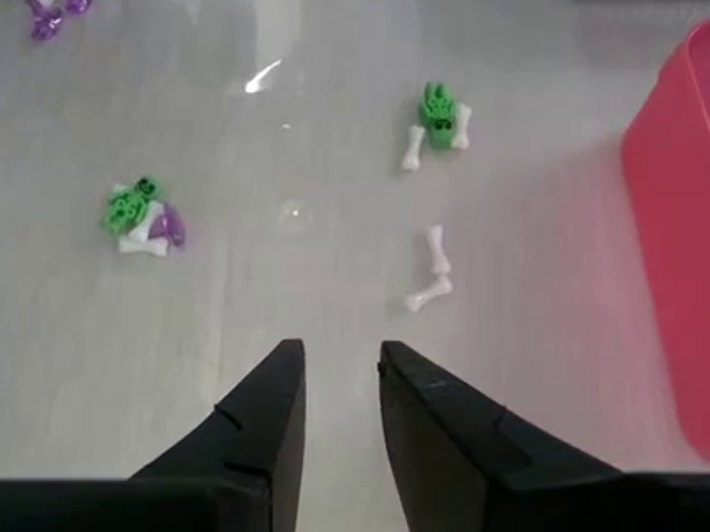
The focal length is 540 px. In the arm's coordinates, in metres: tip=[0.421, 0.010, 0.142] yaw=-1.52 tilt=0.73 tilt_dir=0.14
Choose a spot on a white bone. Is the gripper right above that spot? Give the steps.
White bone: pixel (411, 160)
Spot straight below the gripper: (353, 432)
Offset right in the picture: about 0.033 m
Offset up in the picture: about 0.132 m
Picture right, in the arm's axes = (cos(yaw), sin(yaw)) = (cos(-1.52), sin(-1.52)) = (0.051, -0.999)
Picture up, in the arm's axes = (-sin(yaw), cos(yaw)) = (0.999, 0.051)
Move = offset right * picture right + offset up * picture up = 0.033 * (0.051, -0.999) + 0.132 * (0.999, 0.051) = (0.134, -0.026) m
Target = tip + move = (0.421, 0.010) + (0.134, -0.026) = (0.555, -0.016) m
Length of the move = sqrt(0.134^2 + (-0.026)^2) = 0.136 m
Lined up (within 0.02 m)? 0.136 >= 0.02, so no
